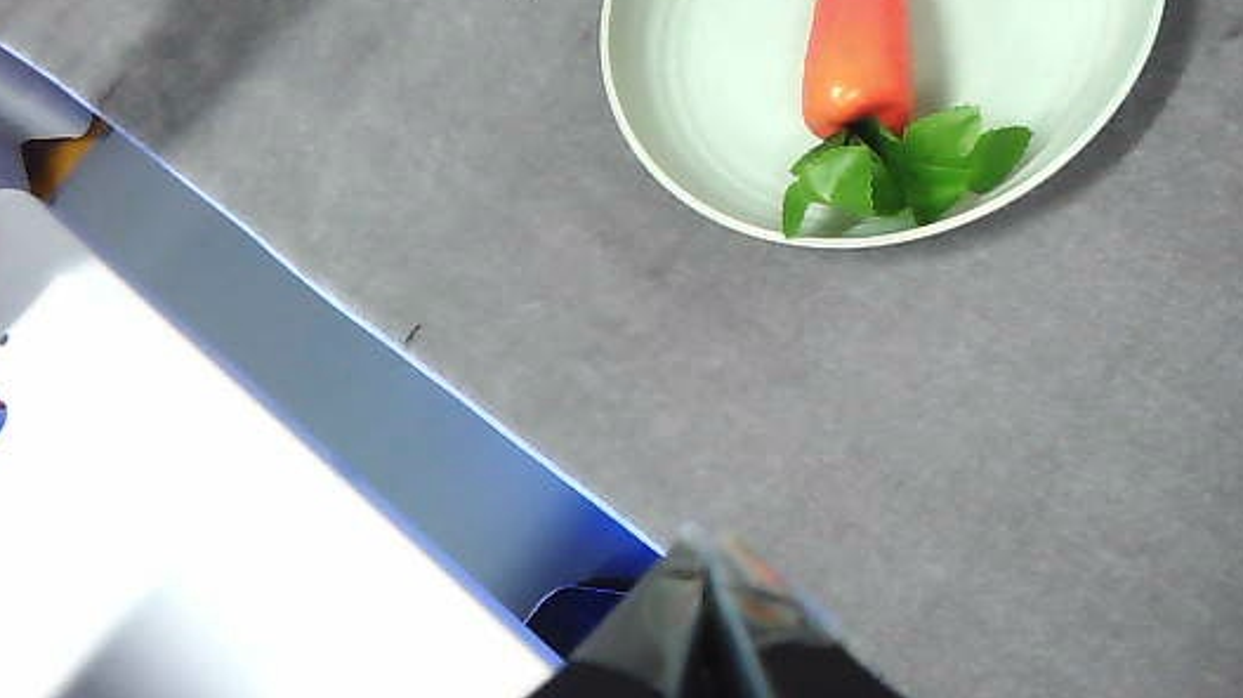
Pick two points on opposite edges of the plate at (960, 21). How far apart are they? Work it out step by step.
True size ≈ 19.7 cm
Opposite edges: (602, 21), (1159, 21)
Size in pixels = 1159 - 602 = 557 px
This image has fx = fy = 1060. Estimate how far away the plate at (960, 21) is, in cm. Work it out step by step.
Depth = focal length × true size / size in pixels = 1060 × 19.7 / 557 = 37.5 cm
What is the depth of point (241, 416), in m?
0.430
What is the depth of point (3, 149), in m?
1.455
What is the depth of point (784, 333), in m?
0.374
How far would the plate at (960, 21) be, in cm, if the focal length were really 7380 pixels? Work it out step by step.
Depth = focal length × true size / size in pixels = 7380 × 19.7 / 557 = 261.0 cm
